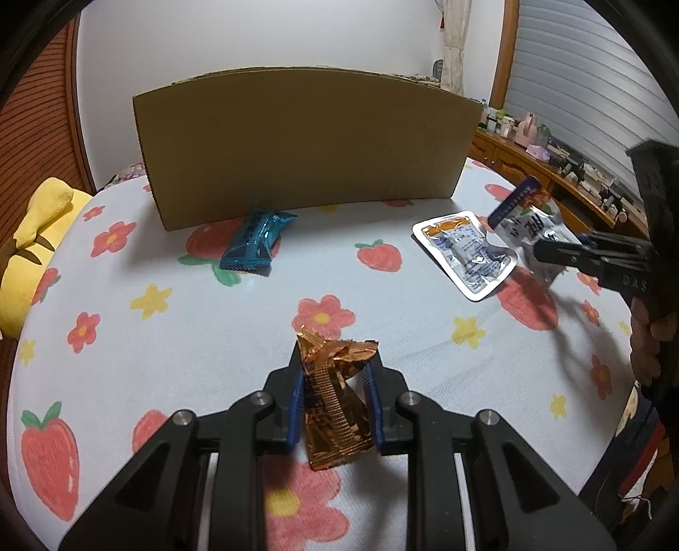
nearer item, pixel x=528, y=405 vs pixel x=499, y=118 = pixel x=528, y=405
pixel x=236, y=404 depth (from camera) = 2.9 in
measured depth of pixel x=454, y=357 = 5.4 in
pixel x=253, y=415 range from camera = 2.8 in
